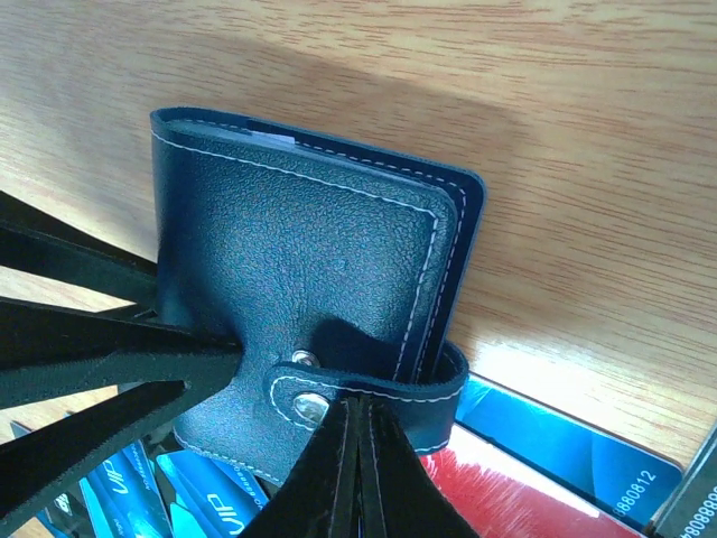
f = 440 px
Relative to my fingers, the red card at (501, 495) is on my right.
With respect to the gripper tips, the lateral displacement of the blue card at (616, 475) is 5.9 centimetres to the right.
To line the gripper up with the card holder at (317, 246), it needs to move 0.9 centimetres to the left.
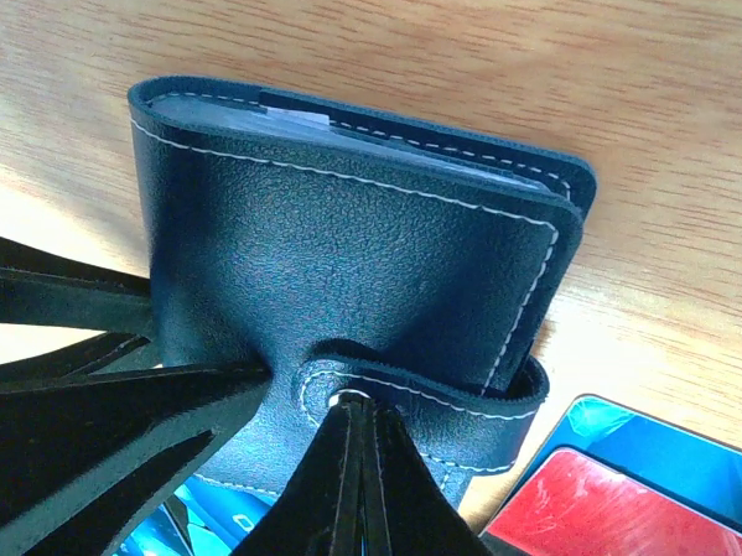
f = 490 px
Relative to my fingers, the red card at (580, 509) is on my right.
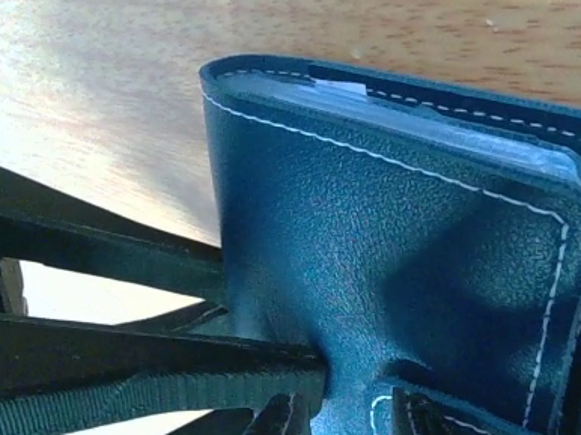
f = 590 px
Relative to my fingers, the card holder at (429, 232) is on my right.
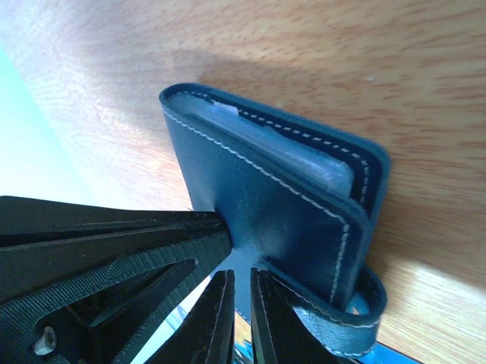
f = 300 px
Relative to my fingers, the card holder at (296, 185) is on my right.
